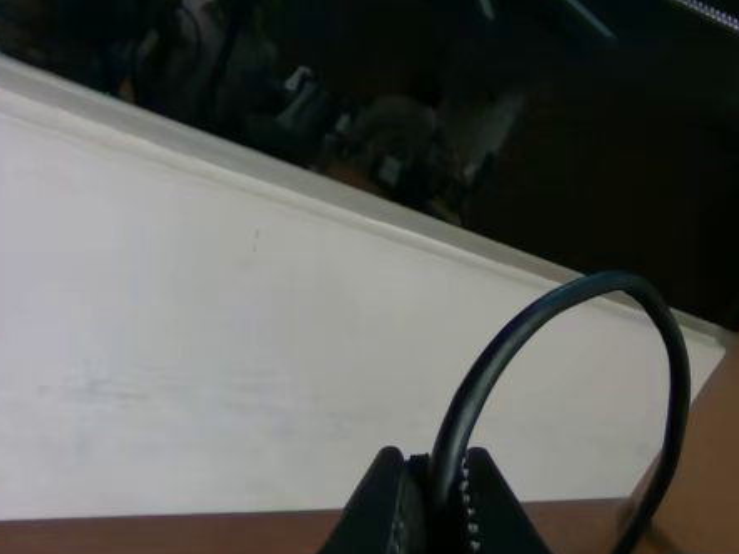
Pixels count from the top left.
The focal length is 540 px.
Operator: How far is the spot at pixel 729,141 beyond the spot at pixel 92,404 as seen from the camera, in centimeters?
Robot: 32
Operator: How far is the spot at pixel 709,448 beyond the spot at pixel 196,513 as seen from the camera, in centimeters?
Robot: 32
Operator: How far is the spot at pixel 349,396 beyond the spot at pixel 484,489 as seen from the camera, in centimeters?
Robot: 53
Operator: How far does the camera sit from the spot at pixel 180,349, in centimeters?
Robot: 50
